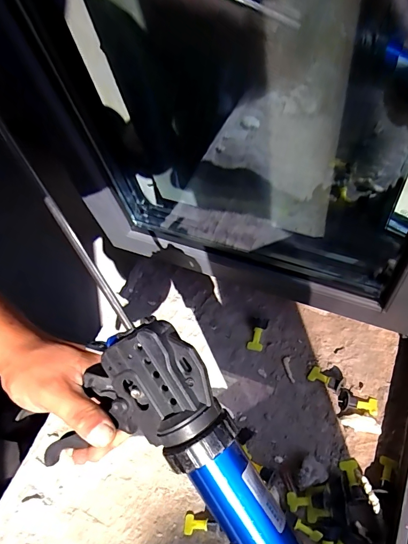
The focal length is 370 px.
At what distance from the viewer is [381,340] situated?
1.968 feet

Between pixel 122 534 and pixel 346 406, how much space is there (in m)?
0.395

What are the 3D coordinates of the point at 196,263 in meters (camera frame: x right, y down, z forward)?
(-0.008, -0.009, 0.626)

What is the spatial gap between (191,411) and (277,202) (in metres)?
0.589

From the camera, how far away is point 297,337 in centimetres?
63.3

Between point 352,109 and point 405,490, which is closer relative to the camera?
point 405,490

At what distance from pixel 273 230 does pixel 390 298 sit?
1.102 ft

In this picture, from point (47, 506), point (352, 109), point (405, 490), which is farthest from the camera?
point (352, 109)

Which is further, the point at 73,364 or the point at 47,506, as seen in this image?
the point at 47,506

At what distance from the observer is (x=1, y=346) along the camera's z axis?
0.346 metres

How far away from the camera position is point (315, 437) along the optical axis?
53.0 cm

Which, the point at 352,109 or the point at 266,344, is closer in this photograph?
the point at 266,344

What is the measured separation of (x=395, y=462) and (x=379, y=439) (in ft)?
0.131

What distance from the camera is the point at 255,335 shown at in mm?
644

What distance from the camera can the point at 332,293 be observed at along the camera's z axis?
52.5 centimetres

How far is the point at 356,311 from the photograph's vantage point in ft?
1.711

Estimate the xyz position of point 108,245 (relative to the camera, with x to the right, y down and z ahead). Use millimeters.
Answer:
(-345, -81, 1483)

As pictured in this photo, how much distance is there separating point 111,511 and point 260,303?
427 mm

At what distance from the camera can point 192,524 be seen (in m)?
0.494

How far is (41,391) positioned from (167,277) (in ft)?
1.509

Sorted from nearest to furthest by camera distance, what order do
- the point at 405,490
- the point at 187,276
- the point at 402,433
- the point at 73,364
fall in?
the point at 73,364
the point at 405,490
the point at 402,433
the point at 187,276

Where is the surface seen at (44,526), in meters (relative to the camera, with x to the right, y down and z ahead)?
(-0.243, 0.391, 0.545)

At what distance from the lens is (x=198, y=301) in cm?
71.2
